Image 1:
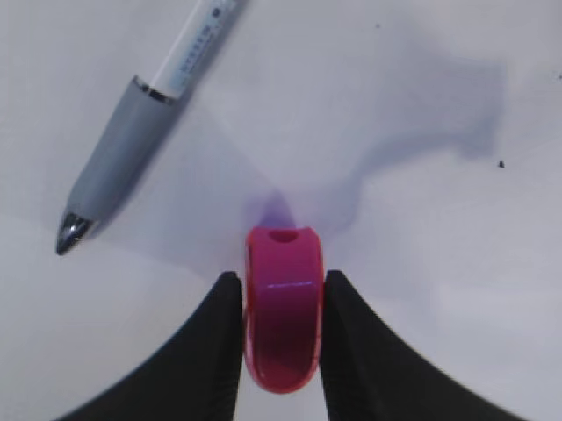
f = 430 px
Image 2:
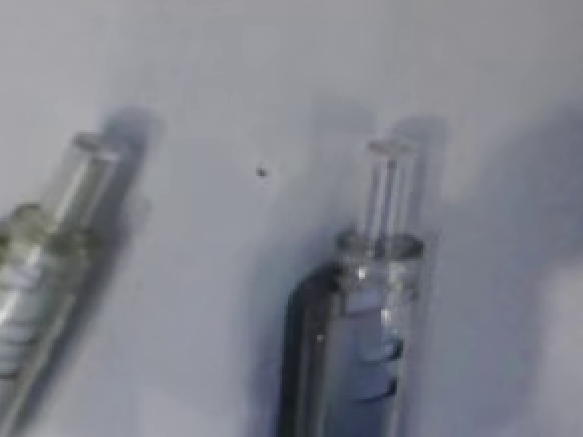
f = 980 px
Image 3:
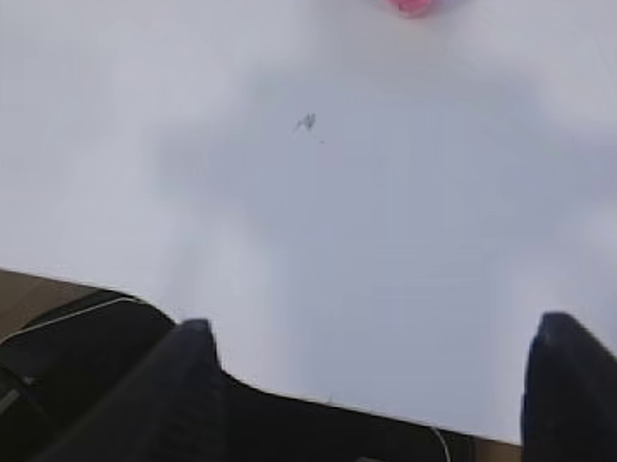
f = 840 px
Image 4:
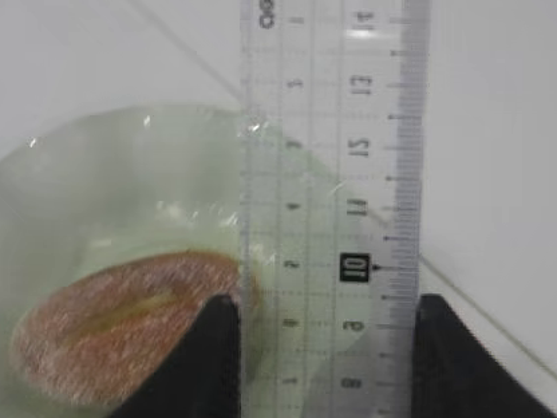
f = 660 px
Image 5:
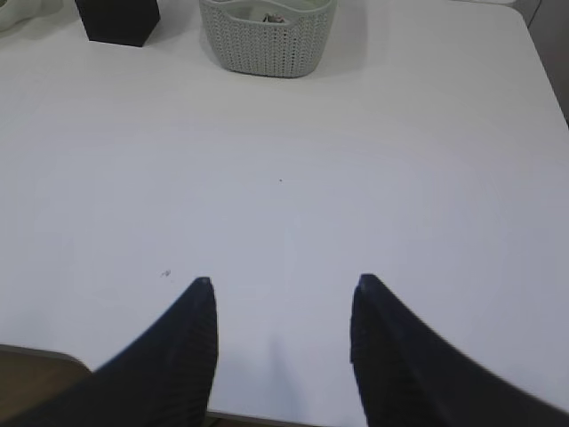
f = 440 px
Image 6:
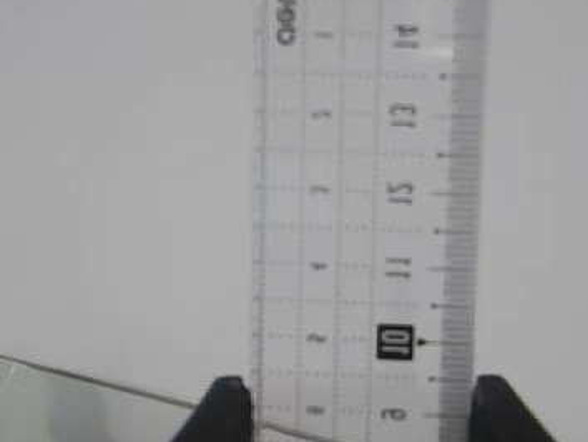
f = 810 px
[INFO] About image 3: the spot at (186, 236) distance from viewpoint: 31 cm
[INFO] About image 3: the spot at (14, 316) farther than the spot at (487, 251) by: 85 cm
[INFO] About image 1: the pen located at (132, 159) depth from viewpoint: 11 cm
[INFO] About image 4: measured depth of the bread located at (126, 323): 31 cm
